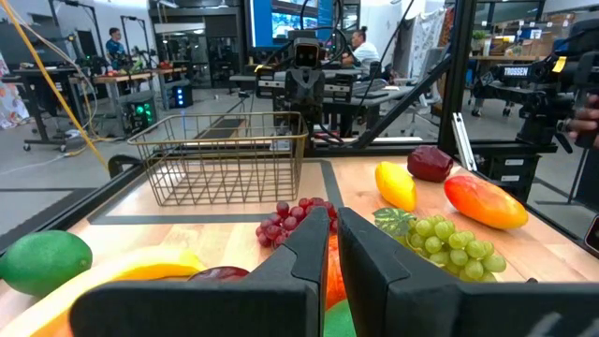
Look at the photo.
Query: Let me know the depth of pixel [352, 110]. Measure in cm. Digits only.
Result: 121
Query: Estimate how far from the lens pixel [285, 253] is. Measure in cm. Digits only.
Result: 7
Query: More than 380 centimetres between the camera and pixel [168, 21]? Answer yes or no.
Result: yes
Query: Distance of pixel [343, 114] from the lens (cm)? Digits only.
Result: 124
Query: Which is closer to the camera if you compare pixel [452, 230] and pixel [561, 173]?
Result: pixel [452, 230]
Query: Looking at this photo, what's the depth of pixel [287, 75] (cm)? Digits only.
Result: 55
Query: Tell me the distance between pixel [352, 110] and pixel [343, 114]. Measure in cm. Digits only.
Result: 5
